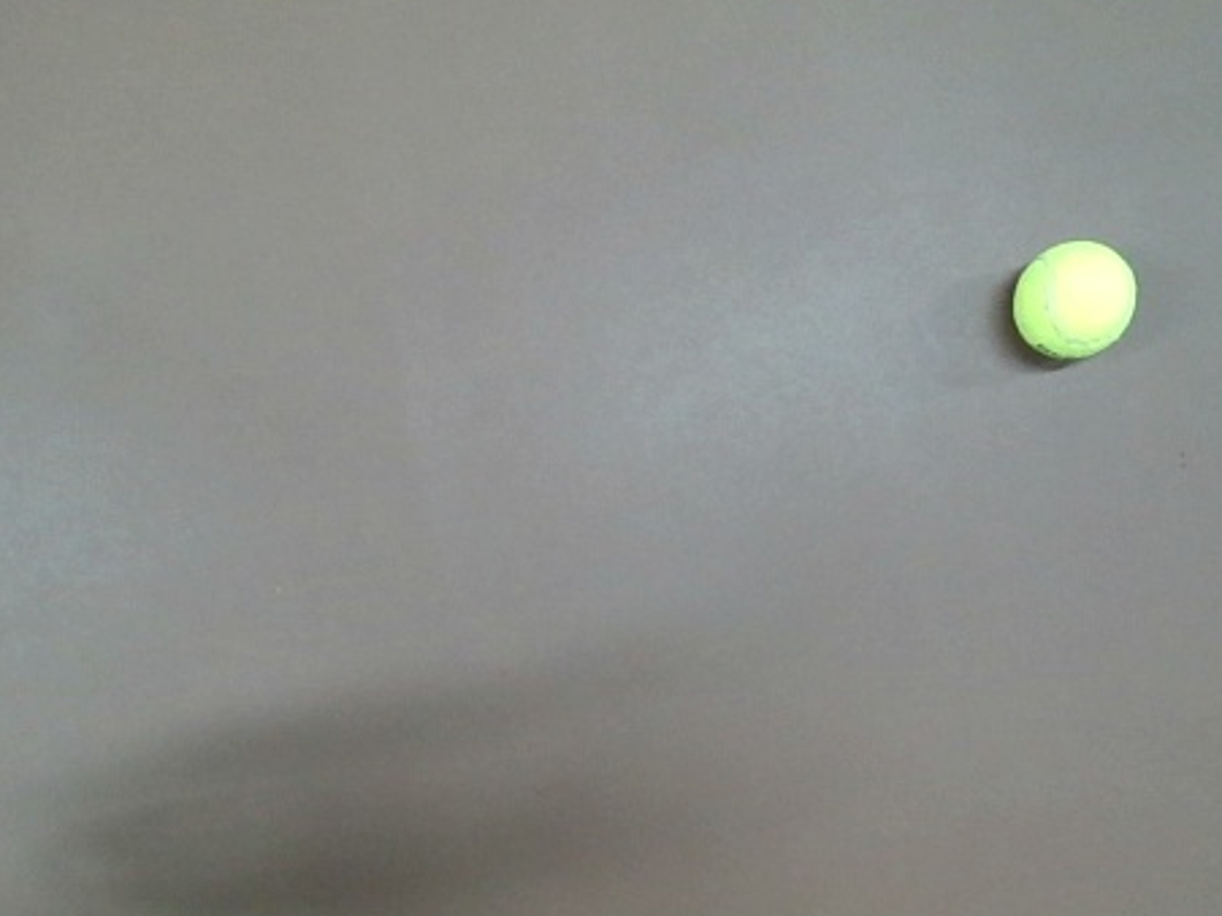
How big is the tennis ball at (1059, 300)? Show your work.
True size ≈ 6.4 cm
Edge pixels: (1014, 300), (1133, 300)
Size in pixels = 1133 − 1014 = 119 px
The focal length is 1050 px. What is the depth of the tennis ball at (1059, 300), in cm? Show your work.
Depth = focal length × true size / size in pixels = 1050 × 6.4 / 119 = 56.5 cm
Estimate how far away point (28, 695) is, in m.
0.68
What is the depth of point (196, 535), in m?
0.66
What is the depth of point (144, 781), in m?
0.69
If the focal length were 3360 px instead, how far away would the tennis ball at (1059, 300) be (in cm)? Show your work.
Depth = focal length × true size / size in pixels = 3360 × 6.4 / 119 = 180.7 cm
